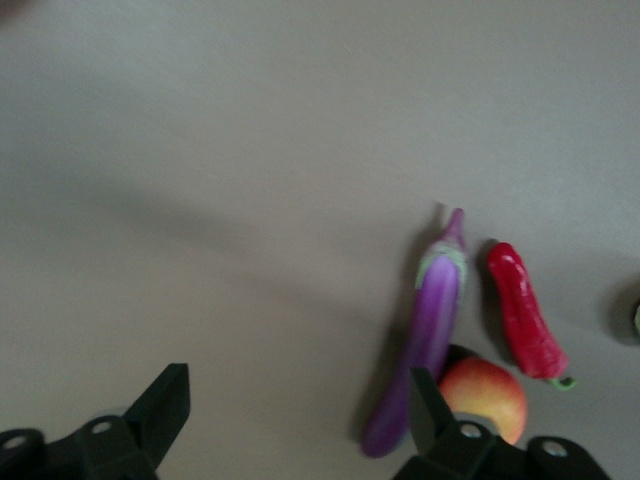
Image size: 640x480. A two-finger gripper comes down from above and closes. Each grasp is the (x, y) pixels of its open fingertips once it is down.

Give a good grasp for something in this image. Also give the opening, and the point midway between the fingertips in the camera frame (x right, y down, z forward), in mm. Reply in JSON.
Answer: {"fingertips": [[484, 326], [541, 297]], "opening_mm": 57, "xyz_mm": [171, 61, 348]}

